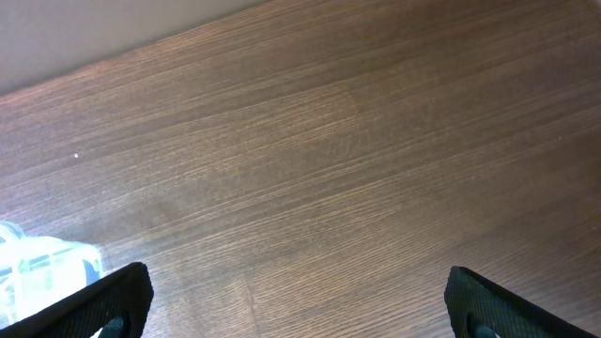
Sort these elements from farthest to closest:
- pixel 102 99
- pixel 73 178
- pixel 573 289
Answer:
pixel 102 99 > pixel 73 178 > pixel 573 289

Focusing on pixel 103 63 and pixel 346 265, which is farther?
pixel 103 63

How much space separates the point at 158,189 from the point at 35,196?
0.425 ft

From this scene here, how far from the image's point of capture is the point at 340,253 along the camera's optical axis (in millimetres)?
290

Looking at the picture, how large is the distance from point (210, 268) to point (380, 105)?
24.3 cm

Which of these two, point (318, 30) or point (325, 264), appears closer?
point (325, 264)

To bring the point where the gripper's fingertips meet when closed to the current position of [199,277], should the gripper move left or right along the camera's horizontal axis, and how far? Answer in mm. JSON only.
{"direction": "left", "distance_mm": 93}

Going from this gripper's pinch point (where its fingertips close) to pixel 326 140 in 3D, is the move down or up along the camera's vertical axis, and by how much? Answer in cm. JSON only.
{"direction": "up", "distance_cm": 6.4}

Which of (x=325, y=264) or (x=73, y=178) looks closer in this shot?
(x=325, y=264)

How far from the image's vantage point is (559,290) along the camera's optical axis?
0.276 metres

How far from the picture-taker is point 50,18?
29.7 cm

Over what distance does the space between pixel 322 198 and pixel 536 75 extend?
0.279 meters

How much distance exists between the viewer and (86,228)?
30.3 cm

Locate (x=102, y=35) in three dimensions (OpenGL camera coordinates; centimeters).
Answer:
(-21.6, 14.7, -33.5)

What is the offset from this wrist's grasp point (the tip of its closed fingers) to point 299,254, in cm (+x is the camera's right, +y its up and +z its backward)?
(0.1, -4.8, -19.6)

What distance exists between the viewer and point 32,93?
0.348 m

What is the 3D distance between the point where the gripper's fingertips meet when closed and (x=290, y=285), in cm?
20.3

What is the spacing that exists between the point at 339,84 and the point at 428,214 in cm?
16.6

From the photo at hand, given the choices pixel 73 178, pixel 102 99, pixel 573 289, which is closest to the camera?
pixel 573 289

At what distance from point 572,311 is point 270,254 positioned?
0.906 feet

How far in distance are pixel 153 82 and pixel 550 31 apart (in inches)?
18.36

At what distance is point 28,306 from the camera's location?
0.929 ft

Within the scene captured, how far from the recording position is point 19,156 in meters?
0.326

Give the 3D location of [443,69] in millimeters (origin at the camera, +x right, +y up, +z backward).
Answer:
(165, 111, -343)

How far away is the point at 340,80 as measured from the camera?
34.2 centimetres

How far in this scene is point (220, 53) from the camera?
35.6 cm

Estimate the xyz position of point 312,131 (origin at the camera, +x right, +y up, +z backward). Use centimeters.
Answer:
(1.5, 3.8, -32.5)
